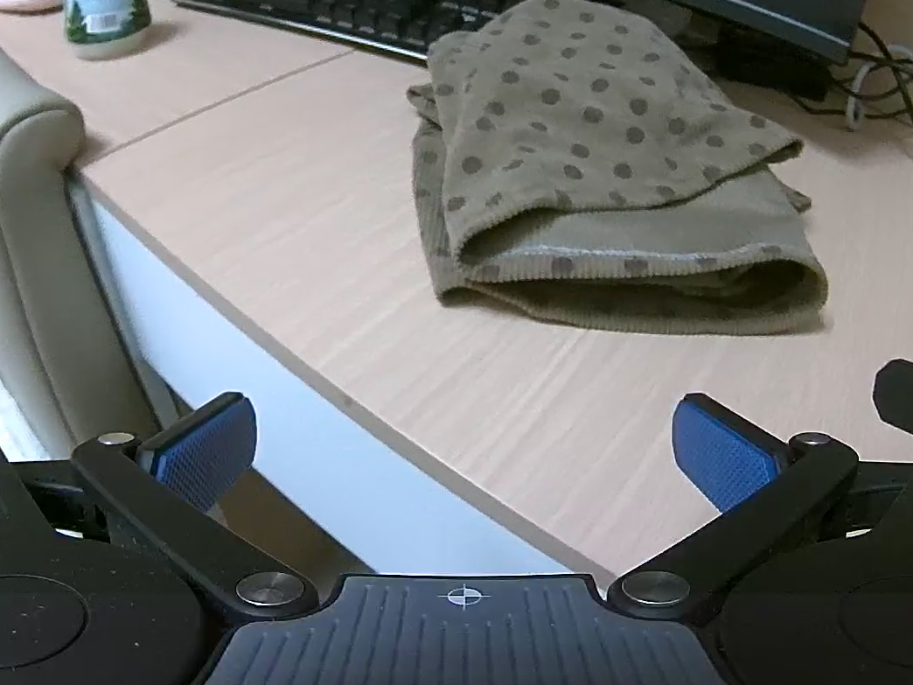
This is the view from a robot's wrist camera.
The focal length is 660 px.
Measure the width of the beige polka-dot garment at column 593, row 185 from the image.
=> 19.1 cm
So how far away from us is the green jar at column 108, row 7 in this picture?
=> 46.2 cm
